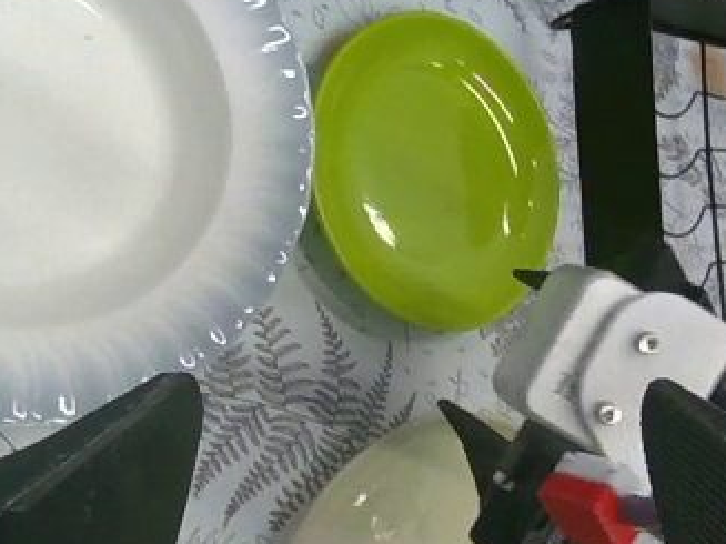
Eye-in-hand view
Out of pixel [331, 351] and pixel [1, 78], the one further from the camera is pixel [331, 351].
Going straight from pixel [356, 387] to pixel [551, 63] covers 21.9 cm.
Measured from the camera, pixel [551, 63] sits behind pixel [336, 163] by 9.7 cm.
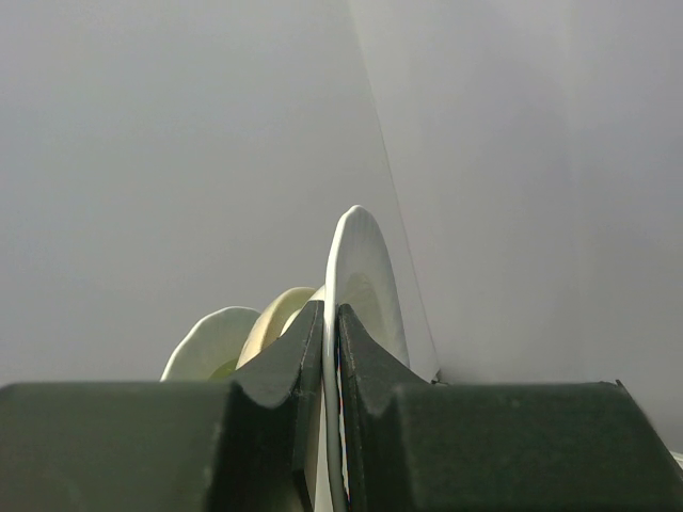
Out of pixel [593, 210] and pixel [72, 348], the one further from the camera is pixel [593, 210].
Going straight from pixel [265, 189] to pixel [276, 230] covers 4.8 cm.
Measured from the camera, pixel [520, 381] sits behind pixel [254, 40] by 18.6 cm.
